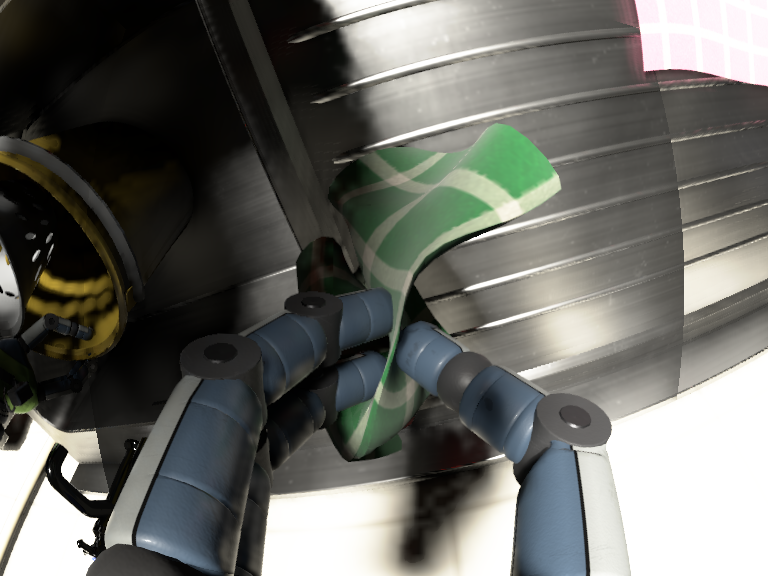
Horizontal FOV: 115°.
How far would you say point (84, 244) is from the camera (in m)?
0.537

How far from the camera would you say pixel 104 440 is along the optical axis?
442 millimetres

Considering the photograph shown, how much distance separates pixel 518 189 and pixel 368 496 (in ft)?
1.192

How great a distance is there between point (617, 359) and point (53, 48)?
76.2cm

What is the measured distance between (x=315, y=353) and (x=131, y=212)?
0.395 metres

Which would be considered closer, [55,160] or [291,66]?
[291,66]

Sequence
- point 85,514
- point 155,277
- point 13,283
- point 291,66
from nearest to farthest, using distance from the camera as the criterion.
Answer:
1. point 291,66
2. point 85,514
3. point 13,283
4. point 155,277

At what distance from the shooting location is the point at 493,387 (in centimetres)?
9.2

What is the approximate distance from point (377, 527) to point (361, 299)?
1.055 ft

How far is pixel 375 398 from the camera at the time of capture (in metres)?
0.112

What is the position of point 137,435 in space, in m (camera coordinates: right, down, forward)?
(-0.341, 0.204, 0.426)

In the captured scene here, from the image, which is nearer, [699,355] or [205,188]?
[699,355]

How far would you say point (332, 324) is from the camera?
9.8 cm

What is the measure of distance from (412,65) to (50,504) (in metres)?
0.866

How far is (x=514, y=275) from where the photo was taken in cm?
30.5

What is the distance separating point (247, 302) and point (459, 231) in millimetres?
533

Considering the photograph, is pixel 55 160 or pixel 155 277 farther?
pixel 155 277

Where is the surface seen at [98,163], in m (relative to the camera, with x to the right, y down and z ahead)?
(-0.331, -0.144, 0.341)

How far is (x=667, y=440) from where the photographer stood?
0.289m

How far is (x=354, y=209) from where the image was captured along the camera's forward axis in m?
0.147

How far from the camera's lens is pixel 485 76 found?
0.222 meters

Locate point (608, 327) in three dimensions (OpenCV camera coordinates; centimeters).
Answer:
(22.9, 4.0, 34.3)

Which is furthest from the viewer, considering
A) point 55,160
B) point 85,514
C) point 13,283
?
point 13,283
